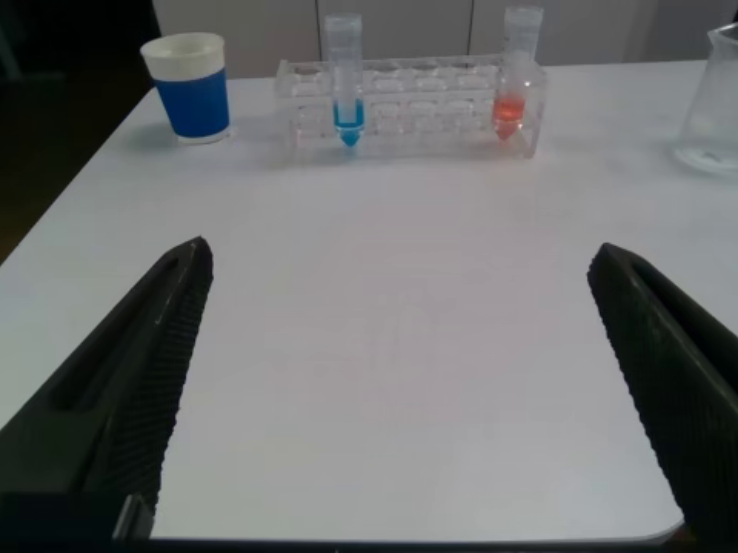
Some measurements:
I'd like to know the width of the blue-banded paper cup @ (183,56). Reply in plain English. Probably around 6.1 cm.
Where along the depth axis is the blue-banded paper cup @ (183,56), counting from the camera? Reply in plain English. Its depth is about 44.3 cm.
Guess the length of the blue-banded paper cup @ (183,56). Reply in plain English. I'd guess 10.5 cm.
